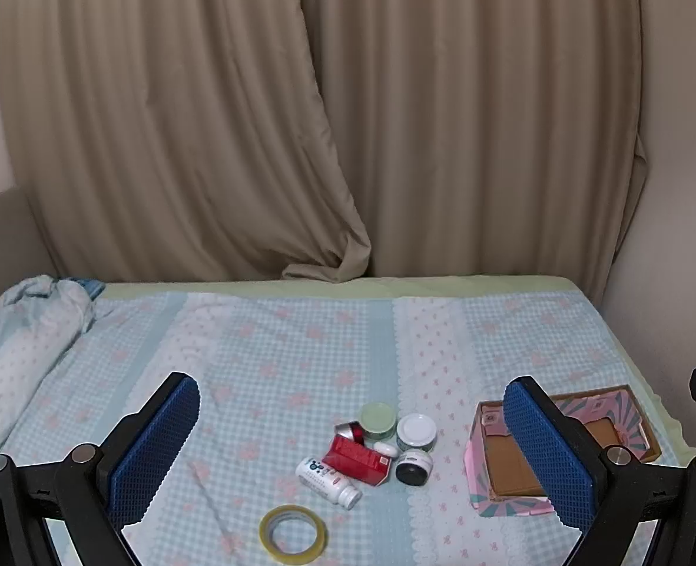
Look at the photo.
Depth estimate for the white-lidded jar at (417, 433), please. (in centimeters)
~59.0 cm
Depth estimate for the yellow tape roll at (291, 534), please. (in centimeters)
~46.6 cm
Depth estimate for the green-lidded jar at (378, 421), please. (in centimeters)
~61.5 cm
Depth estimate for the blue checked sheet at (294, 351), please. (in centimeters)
~85.2 cm
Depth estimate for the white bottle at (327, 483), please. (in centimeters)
~51.7 cm
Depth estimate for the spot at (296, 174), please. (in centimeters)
~80.7 cm
